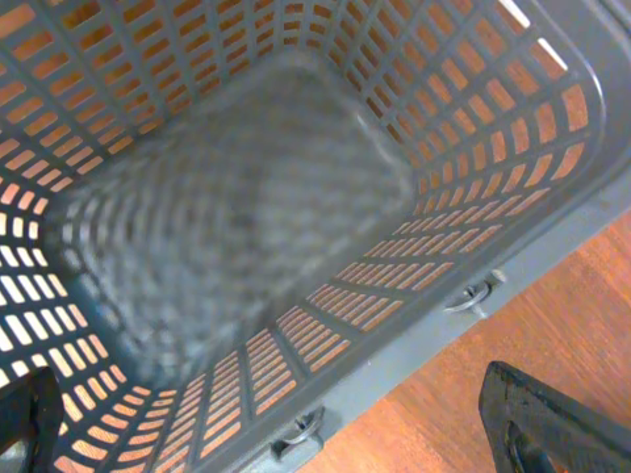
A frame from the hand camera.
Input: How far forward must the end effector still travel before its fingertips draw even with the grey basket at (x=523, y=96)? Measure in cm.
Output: 22.6 cm
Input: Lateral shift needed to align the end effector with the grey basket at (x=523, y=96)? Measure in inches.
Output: 6.6 in to the right
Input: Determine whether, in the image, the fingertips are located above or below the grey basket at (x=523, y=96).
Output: below
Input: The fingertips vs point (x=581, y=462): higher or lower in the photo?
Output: higher
